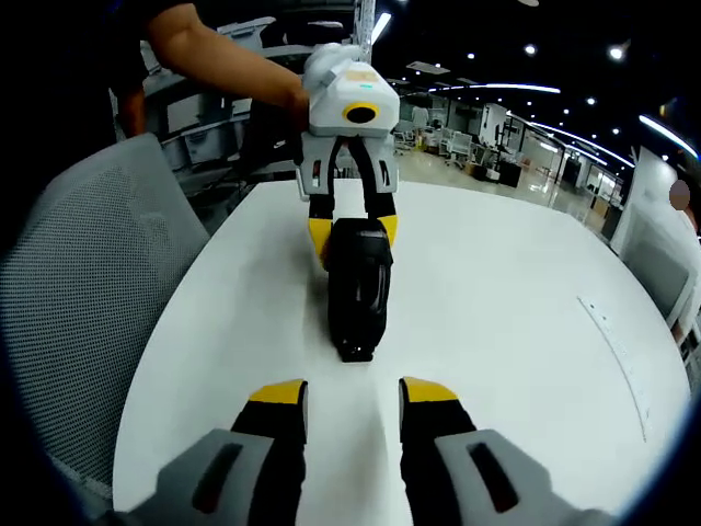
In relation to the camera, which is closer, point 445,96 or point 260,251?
point 260,251

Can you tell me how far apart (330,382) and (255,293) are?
0.413ft

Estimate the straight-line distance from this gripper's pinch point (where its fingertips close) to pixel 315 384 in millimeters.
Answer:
53

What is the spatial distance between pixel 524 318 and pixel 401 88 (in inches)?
256.30

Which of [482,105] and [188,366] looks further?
[482,105]

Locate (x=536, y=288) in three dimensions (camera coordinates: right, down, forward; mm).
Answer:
(259, 26, 258)

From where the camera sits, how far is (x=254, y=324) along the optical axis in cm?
19.6

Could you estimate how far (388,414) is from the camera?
141 millimetres

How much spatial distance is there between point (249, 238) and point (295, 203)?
0.14 metres

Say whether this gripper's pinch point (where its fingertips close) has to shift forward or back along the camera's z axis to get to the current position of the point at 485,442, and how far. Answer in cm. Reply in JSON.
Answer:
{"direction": "back", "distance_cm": 7.6}

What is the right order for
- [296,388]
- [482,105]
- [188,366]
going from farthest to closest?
[482,105], [188,366], [296,388]

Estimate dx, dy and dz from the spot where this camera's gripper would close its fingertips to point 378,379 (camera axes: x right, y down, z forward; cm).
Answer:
(1.4, 2.2, 3.8)

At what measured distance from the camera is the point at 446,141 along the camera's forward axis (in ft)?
14.02

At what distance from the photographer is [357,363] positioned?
6.89 inches

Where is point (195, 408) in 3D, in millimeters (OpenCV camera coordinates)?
(-123, 106, 123)

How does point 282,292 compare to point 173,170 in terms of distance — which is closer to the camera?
point 282,292

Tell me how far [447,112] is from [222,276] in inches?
256.03

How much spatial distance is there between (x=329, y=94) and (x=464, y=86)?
21.642 ft

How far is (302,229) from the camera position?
33.8 cm

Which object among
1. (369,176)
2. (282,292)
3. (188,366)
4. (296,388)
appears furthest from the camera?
(282,292)

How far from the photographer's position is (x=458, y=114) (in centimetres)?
454.3

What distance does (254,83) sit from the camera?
177 millimetres

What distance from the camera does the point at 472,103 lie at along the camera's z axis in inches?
166.24

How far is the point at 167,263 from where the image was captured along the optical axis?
0.23 m

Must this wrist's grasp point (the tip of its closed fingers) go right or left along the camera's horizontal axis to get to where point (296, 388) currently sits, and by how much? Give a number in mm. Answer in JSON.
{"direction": "left", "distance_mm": 30}

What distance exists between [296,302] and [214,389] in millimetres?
116

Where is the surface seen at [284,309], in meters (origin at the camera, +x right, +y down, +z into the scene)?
(-0.068, 0.038, 0.214)
